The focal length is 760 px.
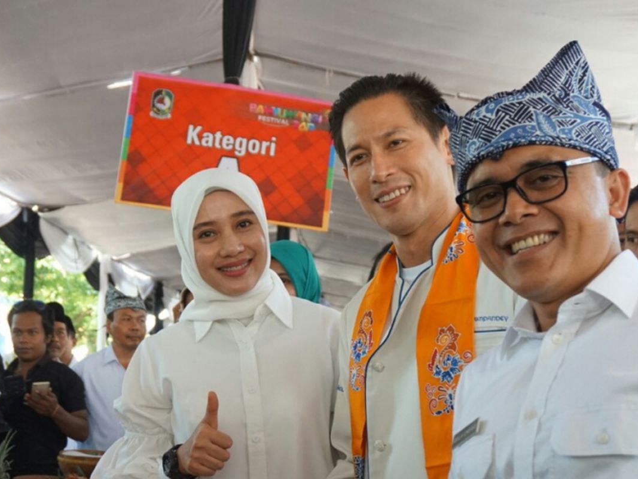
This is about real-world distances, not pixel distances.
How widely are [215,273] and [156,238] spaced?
34.2 ft

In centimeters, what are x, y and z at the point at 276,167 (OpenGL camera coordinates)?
(-26, 44, -461)

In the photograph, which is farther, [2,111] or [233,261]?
[2,111]

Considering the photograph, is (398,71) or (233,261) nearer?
(233,261)

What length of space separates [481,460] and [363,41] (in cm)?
449

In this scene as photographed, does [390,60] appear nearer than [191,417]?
No

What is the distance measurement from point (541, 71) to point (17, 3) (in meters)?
4.58

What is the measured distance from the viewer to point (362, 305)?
2.16 meters

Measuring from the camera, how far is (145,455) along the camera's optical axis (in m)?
2.27

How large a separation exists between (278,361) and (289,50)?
13.7 ft

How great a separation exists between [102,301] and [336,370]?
11.2 m

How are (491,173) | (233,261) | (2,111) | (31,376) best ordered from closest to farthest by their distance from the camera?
1. (491,173)
2. (233,261)
3. (31,376)
4. (2,111)

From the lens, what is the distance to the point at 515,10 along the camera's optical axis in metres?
4.69

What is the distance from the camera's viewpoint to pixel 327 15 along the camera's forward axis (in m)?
5.27

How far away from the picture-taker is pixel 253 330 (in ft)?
7.81

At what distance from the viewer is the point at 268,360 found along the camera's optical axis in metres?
2.31

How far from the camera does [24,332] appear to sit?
15.3 feet

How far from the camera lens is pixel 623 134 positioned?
6.20 m

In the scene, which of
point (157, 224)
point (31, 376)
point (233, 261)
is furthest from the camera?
point (157, 224)

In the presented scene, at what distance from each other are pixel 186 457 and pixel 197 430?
0.08 m

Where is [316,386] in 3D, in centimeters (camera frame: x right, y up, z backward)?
(-1, -45, -230)

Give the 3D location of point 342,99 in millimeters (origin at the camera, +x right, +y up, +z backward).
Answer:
(68, 407, -2191)

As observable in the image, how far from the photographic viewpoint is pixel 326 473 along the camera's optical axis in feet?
7.36
